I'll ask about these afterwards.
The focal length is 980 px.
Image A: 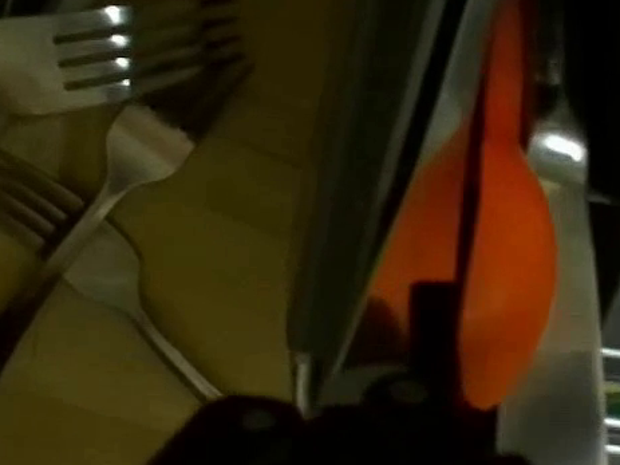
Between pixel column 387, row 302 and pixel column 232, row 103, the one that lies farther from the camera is pixel column 232, row 103.
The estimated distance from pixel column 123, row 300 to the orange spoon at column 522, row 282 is 22.0 cm.
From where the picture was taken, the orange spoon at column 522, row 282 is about 16.1 cm away.
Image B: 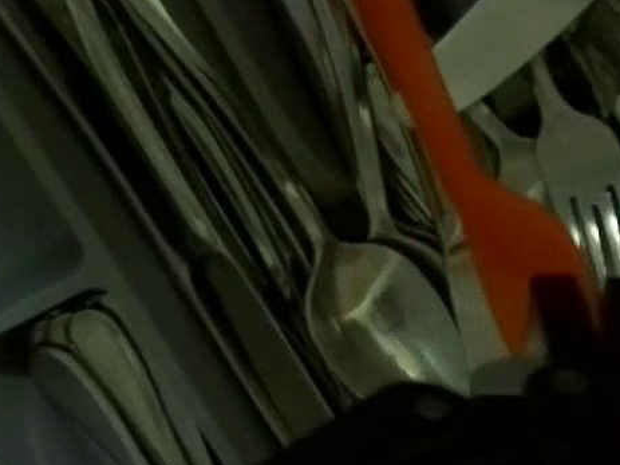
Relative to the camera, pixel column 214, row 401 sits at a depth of 30.6 cm.
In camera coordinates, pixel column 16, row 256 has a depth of 33.5 cm.
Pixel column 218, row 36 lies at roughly 28.4 cm from the camera.
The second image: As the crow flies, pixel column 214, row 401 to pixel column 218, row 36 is 11.0 cm.
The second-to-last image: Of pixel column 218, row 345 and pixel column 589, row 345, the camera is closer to pixel column 589, row 345.
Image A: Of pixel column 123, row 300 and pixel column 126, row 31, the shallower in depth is pixel column 126, row 31.
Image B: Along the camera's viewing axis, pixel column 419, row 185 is 29.7 cm out.
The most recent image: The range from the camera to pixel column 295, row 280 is 31.0 cm.
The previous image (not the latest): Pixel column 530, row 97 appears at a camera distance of 18.4 cm.
